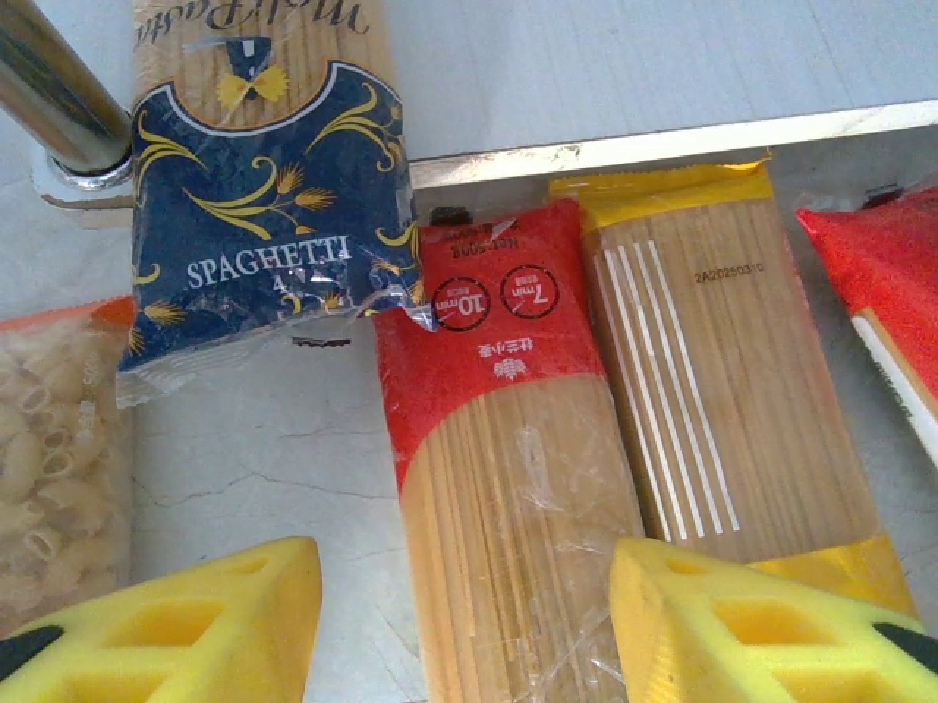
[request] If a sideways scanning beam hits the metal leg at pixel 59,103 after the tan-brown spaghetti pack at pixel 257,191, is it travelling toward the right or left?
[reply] left
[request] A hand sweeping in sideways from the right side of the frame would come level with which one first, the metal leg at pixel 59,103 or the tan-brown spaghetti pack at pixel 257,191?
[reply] the tan-brown spaghetti pack
